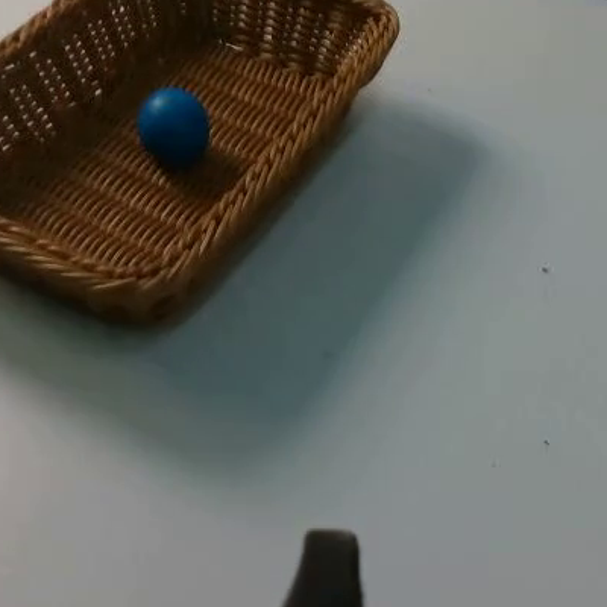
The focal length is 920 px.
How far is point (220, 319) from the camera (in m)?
0.51
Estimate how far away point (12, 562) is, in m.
0.41
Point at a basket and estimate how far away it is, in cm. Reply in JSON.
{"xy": [8, 237], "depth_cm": 45.3}
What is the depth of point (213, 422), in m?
0.46
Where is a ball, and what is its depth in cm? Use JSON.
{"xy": [175, 126], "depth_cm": 54.4}
